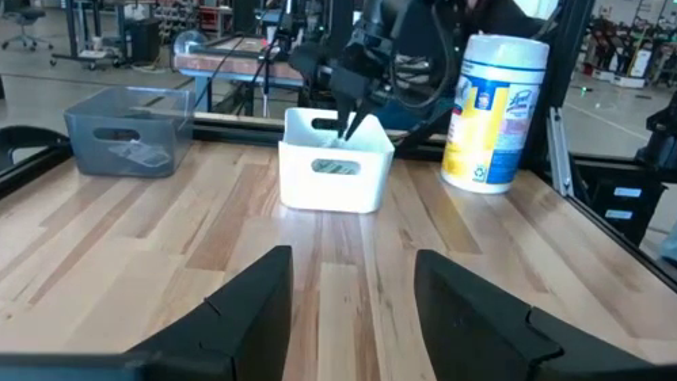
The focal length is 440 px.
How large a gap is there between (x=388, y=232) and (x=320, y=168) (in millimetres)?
109

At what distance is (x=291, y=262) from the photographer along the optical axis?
0.099m

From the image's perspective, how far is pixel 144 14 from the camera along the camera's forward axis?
4454 millimetres

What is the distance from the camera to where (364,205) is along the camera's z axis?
54.2cm

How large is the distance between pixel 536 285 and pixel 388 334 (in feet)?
0.590

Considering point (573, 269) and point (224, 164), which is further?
point (224, 164)

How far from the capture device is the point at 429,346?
9.7 centimetres

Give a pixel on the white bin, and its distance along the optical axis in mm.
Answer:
(334, 179), 523 mm

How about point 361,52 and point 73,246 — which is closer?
point 73,246

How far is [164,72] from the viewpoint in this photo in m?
4.384

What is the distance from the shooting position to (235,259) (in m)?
0.426

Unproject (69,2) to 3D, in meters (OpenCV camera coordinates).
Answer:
(-2.718, -1.909, 4.334)

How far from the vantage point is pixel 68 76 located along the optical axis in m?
4.439

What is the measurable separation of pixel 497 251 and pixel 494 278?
0.060 m

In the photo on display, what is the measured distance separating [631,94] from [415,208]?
481.1 centimetres

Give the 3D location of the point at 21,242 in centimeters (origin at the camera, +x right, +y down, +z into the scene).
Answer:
(-30.8, 5.0, 41.2)

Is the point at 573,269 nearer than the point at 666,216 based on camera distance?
Yes

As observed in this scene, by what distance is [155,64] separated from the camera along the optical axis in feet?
14.941
